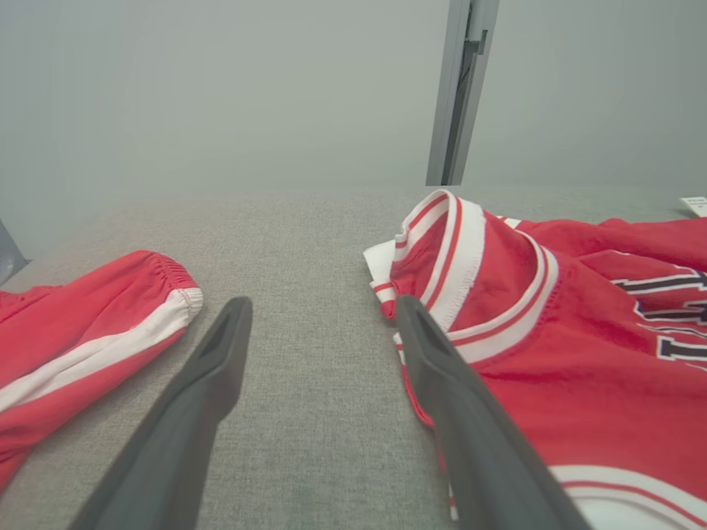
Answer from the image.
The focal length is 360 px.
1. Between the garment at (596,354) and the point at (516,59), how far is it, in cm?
58.4 cm
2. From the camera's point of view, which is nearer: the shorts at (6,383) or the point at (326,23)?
the shorts at (6,383)
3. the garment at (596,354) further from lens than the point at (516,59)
no
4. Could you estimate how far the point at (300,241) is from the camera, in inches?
12.1 in
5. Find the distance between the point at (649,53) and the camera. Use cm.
59.8 cm
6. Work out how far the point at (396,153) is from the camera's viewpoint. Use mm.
686 mm
